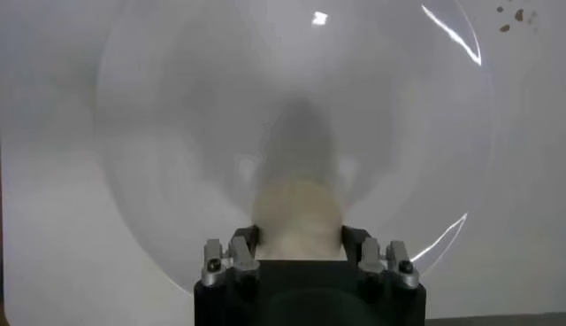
The camera sees the plate at pixel (178, 134) at a depth of 23.6 centimeters.
Measured from the camera, the surface at (366, 110) is 25.6 centimeters away.
The distance of the plate at pixel (178, 134) from the surface at (366, 110) is about 16.2 centimeters.
The range from the camera to the surface at (483, 83) is 26.5 centimeters.
Of the surface at (159, 282) and the surface at (505, 252), the one nearer the lens is the surface at (159, 282).
